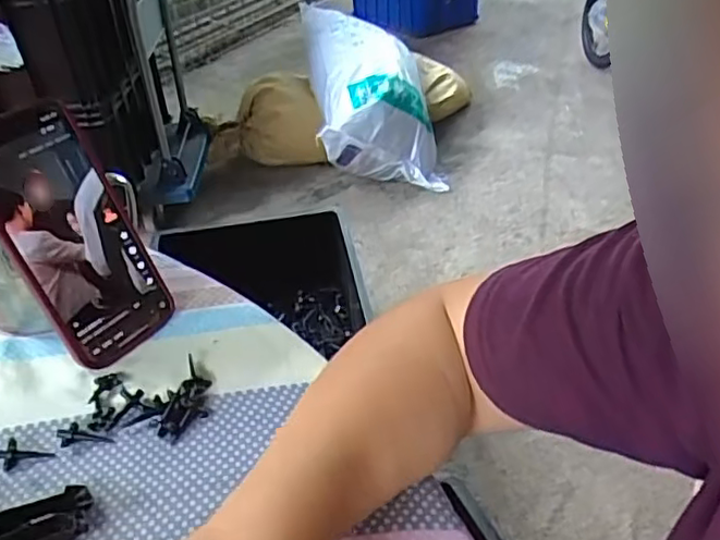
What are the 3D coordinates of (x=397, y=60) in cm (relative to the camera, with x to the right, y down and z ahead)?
(13.9, -79.2, 253.6)

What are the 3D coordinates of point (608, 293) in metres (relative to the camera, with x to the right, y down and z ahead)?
(0.106, 0.010, 0.290)

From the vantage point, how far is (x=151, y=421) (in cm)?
38.3

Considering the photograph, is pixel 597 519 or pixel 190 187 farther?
pixel 190 187

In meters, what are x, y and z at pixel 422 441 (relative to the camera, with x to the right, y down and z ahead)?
(0.030, 0.082, 0.322)

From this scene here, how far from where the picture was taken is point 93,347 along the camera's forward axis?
41.6 centimetres

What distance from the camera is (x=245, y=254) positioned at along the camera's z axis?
1457 mm

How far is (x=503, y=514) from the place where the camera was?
1229 millimetres

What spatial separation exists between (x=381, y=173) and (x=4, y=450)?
6.170 ft

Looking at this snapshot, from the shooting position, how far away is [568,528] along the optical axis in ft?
3.983

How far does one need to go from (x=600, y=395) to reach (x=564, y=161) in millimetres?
2221

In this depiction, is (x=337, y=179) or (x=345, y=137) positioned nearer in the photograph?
(x=345, y=137)

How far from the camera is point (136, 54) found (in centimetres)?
201.4

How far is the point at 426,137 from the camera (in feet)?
7.379

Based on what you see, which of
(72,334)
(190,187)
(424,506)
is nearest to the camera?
(424,506)

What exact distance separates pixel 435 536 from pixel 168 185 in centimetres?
187.0

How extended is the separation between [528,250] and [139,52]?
1.312m

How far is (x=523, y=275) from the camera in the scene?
33.8cm

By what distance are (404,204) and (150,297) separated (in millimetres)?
1716

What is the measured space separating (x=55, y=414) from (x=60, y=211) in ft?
0.406

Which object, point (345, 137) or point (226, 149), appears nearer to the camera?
point (345, 137)

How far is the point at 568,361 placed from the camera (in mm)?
298

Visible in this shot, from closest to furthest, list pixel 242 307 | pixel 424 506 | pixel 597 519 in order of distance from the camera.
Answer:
1. pixel 424 506
2. pixel 242 307
3. pixel 597 519
